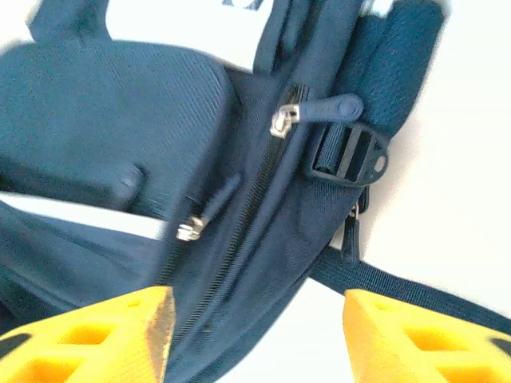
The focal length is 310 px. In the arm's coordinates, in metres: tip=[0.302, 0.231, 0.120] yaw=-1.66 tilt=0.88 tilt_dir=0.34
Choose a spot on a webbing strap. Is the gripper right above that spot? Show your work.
Webbing strap: pixel (364, 277)
Where the gripper would land: (341, 299)
Gap right in the image ≈ 0.016 m
Gap up in the image ≈ 0.011 m
Image right, in the arm's axes = (cos(yaw), sin(yaw)) = (cos(-1.66), sin(-1.66)) = (-0.089, -0.996)
Image up, in the arm's axes = (-sin(yaw), cos(yaw)) = (0.996, -0.089)
Move = gap right × image right + gap up × image up = 0.016 × (-0.089, -0.996) + 0.011 × (0.996, -0.089) = (0.010, -0.017) m
New position = tip + move = (0.302, 0.231) + (0.010, -0.017) = (0.312, 0.214) m
Distance to move = √(0.010² + (-0.017)²) = 0.01972 m
Lined up (within 0.02 m)? 0.01972 < 0.02, so yes
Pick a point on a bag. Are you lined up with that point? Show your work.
Bag: pixel (254, 163)
Where the gripper would land: (341, 299)
Gap right in the image ≈ -0.015 m
Gap up in the image ≈ 0.058 m
Image right, in the arm's axes = (cos(yaw), sin(yaw)) = (cos(-1.66), sin(-1.66)) = (-0.089, -0.996)
Image up, in the arm's axes = (-sin(yaw), cos(yaw)) = (0.996, -0.089)
Move = gap right × image right + gap up × image up = -0.015 × (-0.089, -0.996) + 0.058 × (0.996, -0.089) = (0.059, 0.010) m
New position = tip + move = (0.302, 0.231) + (0.059, 0.010) = (0.361, 0.241) m
Distance to move = √(0.059² + 0.010²) = 0.060 m
Lined up (within 0.02 m)? 0.060 ≥ 0.02, so no
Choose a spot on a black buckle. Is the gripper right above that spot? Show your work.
Black buckle: pixel (362, 159)
Where the gripper would land: (341, 299)
Gap right in the image ≈ 0.029 m
Gap up in the image ≈ 0.058 m
Image right, in the arm's axes = (cos(yaw), sin(yaw)) = (cos(-1.66), sin(-1.66)) = (-0.089, -0.996)
Image up, in the arm's axes = (-sin(yaw), cos(yaw)) = (0.996, -0.089)
Move = gap right × image right + gap up × image up = 0.029 × (-0.089, -0.996) + 0.058 × (0.996, -0.089) = (0.055, -0.034) m
New position = tip + move = (0.302, 0.231) + (0.055, -0.034) = (0.357, 0.197) m
Distance to move = √(0.055² + (-0.034)²) = 0.065 m
Lined up (within 0.02 m)? 0.065 ≥ 0.02, so no
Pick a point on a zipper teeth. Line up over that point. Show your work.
Zipper teeth: pixel (277, 144)
Where the gripper would land: (341, 299)
Gap right in the image ≈ -0.004 m
Gap up in the image ≈ 0.066 m
Image right, in the arm's axes = (cos(yaw), sin(yaw)) = (cos(-1.66), sin(-1.66)) = (-0.089, -0.996)
Image up, in the arm's axes = (-sin(yaw), cos(yaw)) = (0.996, -0.089)
Move = gap right × image right + gap up × image up = -0.004 × (-0.089, -0.996) + 0.066 × (0.996, -0.089) = (0.066, -0.002) m
New position = tip + move = (0.302, 0.231) + (0.066, -0.002) = (0.368, 0.229) m
Distance to move = √(0.066² + (-0.002)²) = 0.066 m
Lined up to begin with (within 0.02 m)? 0.066 ≥ 0.02, so no
